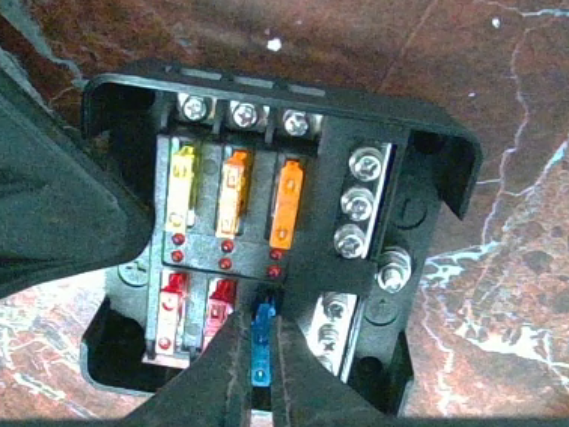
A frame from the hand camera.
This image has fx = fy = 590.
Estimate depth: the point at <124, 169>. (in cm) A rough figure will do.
Around 15 centimeters.
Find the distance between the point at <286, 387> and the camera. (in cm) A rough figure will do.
Depth: 9 centimeters.
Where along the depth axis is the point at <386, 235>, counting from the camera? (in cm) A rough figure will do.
Roughly 16 centimeters.
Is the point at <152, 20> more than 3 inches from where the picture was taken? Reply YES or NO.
YES
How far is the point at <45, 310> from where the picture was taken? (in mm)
Its depth is about 186 millimeters.
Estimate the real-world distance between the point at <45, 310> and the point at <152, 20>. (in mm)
Roughly 97 millimeters.
